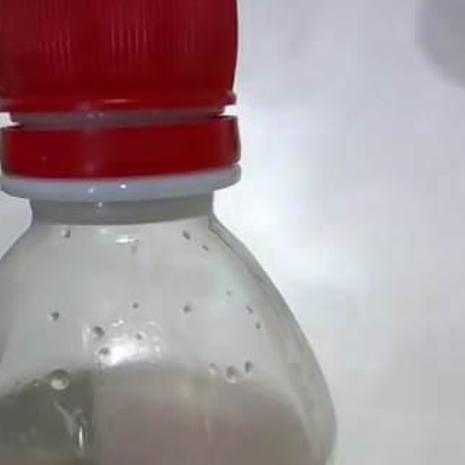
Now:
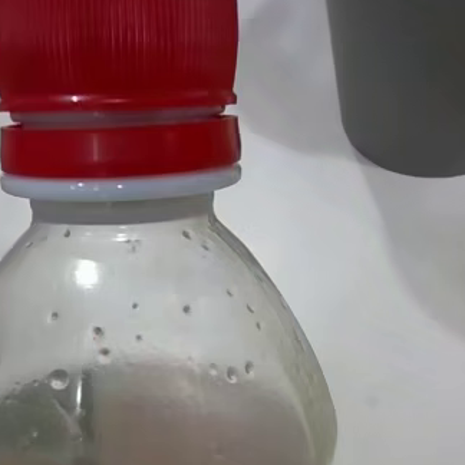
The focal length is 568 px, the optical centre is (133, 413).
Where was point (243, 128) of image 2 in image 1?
[428, 61]
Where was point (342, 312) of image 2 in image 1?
out of view
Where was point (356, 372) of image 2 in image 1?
out of view
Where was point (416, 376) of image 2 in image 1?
out of view
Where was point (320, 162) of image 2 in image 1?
out of view
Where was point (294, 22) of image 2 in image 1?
out of view
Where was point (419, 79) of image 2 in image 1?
out of view
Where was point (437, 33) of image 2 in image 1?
out of view
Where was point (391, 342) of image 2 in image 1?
out of view
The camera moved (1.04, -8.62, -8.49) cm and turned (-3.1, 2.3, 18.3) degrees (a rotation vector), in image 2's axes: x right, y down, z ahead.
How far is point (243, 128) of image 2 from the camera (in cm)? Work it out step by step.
Same point in image 1: (428, 61)
Lens distortion: too large to triangulate
Depth by eye: about 48.4 cm
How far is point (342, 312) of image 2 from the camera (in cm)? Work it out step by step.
Same point in image 1: out of view, so can't triangulate
Depth by eye: about 40.6 cm
